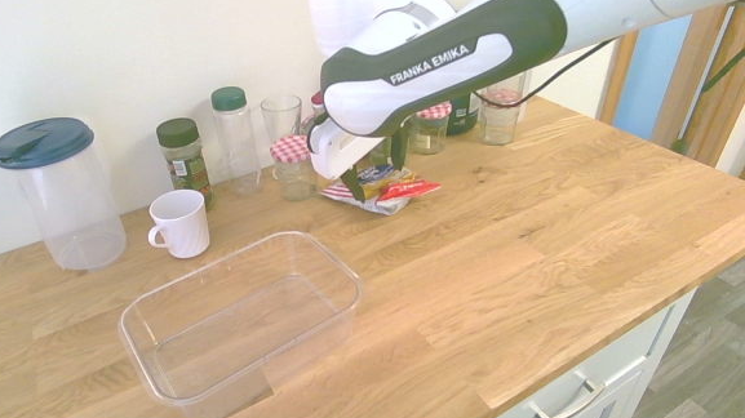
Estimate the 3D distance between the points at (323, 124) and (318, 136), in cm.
1.6
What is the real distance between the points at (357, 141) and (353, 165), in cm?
4.5
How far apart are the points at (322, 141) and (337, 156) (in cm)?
3.8
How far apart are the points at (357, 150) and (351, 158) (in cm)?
1.3
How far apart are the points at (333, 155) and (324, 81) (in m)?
0.172
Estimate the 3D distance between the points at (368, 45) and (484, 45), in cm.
13.8
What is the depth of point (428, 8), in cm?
51.6
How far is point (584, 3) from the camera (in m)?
0.346
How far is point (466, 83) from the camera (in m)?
0.413
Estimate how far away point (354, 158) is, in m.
0.700
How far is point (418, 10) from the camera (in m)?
0.513
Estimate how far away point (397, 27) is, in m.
0.502
